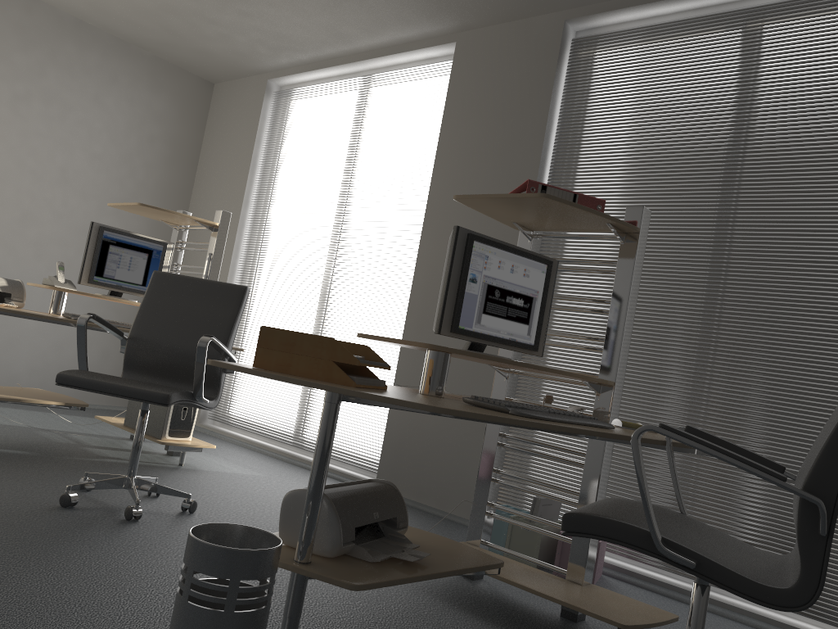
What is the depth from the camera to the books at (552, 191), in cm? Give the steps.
Edge pixels: (517, 186), (605, 204)
Actual span parallel to the image plane ≈ 34.1 cm
Apparent span = √((605 − 517)² + (204 − 186)²) = 90 px
Focal length ≈ 730 px
Depth = focal length × actual span / apparent span = 730 × 34.1 / 90 = 276.6 cm
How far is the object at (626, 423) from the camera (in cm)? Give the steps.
Edge pixels: (611, 421), (640, 426)
Actual span parallel to the image plane ≈ 10.4 cm
Apparent span = √((640 − 611)² + (426 − 421)²) = 29 px
Depth = focal length × actual span / apparent span = 730 × 10.4 / 29 = 261.8 cm
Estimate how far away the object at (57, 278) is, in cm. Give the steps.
Edge pixels: (42, 283), (75, 284)
Actual span parallel to the image plane ≈ 19.0 cm
Apparent span = √((75 − 42)² + (284 − 283)²) = 33 px
Depth = focal length × actual span / apparent span = 730 × 19.0 / 33 = 420.3 cm
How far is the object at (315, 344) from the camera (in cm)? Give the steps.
Edge pixels: (257, 341), (388, 364)
Actual span parallel to the image plane ≈ 37.1 cm
Apparent span = √((388 − 257)² + (364 − 341)²) = 133 px
Depth = focal length × actual span / apparent span = 730 × 37.1 / 133 = 203.6 cm
